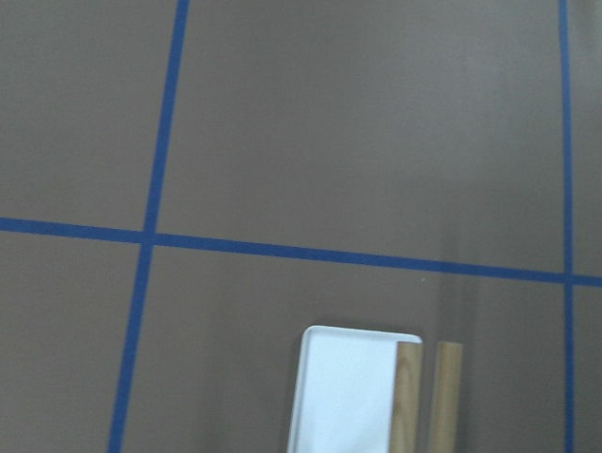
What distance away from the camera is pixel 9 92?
0.35 meters

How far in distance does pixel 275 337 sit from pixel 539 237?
11.88 inches

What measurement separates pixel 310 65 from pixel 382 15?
0.333 feet

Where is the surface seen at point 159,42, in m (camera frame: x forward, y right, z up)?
(0.387, -0.124, 0.161)

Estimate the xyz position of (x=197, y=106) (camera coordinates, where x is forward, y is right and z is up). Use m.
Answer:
(0.388, -0.091, 0.105)

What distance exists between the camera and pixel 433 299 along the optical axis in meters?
0.42

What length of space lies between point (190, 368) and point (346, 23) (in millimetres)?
355

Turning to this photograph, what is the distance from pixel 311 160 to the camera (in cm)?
41.0

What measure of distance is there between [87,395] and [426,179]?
35.3 cm

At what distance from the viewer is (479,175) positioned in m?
0.46

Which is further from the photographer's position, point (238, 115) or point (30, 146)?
point (238, 115)

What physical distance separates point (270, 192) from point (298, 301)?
0.328 ft

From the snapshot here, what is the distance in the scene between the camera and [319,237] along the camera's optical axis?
401 millimetres

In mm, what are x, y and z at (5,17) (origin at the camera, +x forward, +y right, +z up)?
(355, -240, 169)

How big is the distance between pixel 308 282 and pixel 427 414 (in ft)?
0.54

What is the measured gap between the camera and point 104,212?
35.5 cm

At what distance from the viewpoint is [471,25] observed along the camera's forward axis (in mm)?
483

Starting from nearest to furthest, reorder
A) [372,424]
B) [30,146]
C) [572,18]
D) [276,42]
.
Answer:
[30,146] → [372,424] → [276,42] → [572,18]

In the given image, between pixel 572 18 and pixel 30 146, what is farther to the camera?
pixel 572 18

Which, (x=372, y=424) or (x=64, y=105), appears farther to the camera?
(x=372, y=424)

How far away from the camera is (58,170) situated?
0.35 m

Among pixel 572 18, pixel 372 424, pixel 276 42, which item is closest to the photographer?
pixel 372 424

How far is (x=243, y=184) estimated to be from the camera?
389 millimetres
